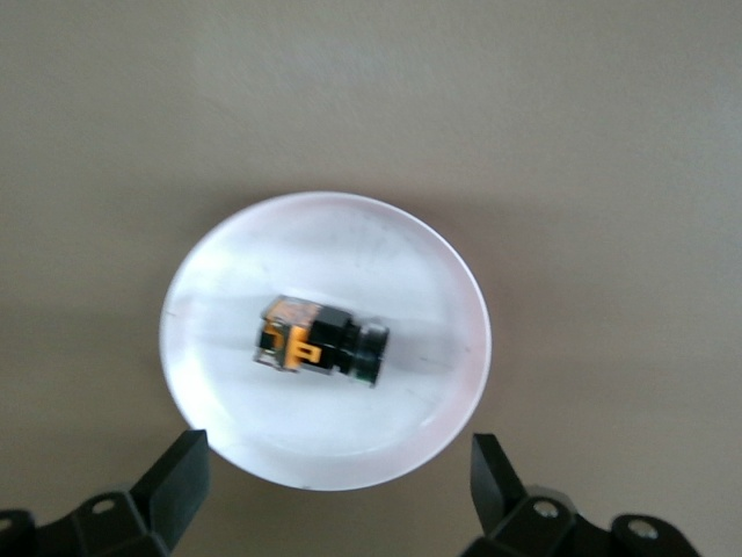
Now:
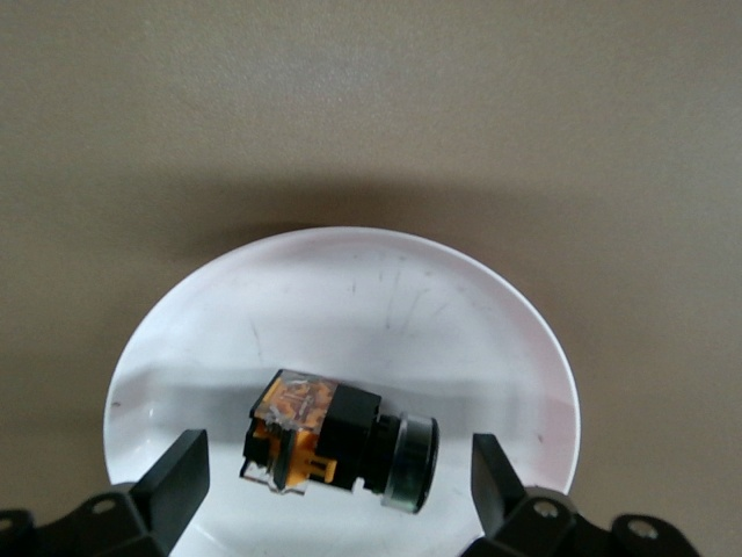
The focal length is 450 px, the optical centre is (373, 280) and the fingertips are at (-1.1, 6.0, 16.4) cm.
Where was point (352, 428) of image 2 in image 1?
[330, 326]
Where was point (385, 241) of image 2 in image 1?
[355, 204]
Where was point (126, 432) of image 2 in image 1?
[177, 336]
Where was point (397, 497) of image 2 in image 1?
[358, 377]
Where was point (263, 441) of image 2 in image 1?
[271, 336]
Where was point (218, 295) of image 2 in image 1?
[239, 241]
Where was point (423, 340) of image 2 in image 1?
[382, 276]
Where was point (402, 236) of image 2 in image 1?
[368, 200]
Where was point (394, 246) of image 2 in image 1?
[361, 207]
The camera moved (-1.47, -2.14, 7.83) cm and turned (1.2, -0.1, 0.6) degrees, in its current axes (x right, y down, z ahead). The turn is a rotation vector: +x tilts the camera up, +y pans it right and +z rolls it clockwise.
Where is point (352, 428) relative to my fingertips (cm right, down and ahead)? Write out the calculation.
Match in image 1: (330, 326)
Lens distortion: small
Without the rotation = (330, 326) rotated by (-1.2, 0.1, -0.6) degrees = (331, 336)
Disparity in y = 336 - 428 = -92 px
Pixels from centre = 336 - 280 = 56 px
Depth = (focal length × move down - pixels from centre × move ahead) / disparity = (450 × (-2.14) - 56 × 7.83) / (-92) = (-963 - 438.48) / (-92) = -1401.48 / (-92) = 15.2 cm
Right of the camera = (x - centre x) × depth / focal length = (352 - 373) × 15.2 / 450 = -0.7 cm
Down from the camera = (y - centre y) × depth / focal length = (428 - 280) × 15.2 / 450 = 5.0 cm
From the fingertips = (right, down, depth) - fingertips = (-0.7, 5.0, 15.2) - (-1.1, 6.0, 16.4) = (0.4, -1.0, -1.2) cm
Is that point where the fingertips would close? maybe
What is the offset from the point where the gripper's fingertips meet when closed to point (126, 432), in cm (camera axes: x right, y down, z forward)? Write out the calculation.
Match in image 1: (177, 336)
Lens distortion: small
Without the rotation = (177, 336) rotated by (-1.2, 0.1, -0.6) degrees = (178, 348)
Disparity in y = 348 - 432 = -84 px
Pixels from centre = 348 - 280 = 68 px
Depth = (focal length × move down - pixels from centre × move ahead) / disparity = (450 × (-2.14) - 68 × 7.83) / (-84) = (-963 - 532.44) / (-84) = -1495.44 / (-84) = 17.8 cm
Right of the camera = (x - centre x) × depth / focal length = (126 - 373) × 17.8 / 450 = -9.8 cm
Down from the camera = (y - centre y) × depth / focal length = (432 - 280) × 17.8 / 450 = 6.0 cm
From the fingertips = (right, down, depth) - fingertips = (-9.8, 6.0, 17.8) - (-1.1, 6.0, 16.4) = (-8.7, 0.0, 1.4) cm
Is that point where the fingertips would close? no
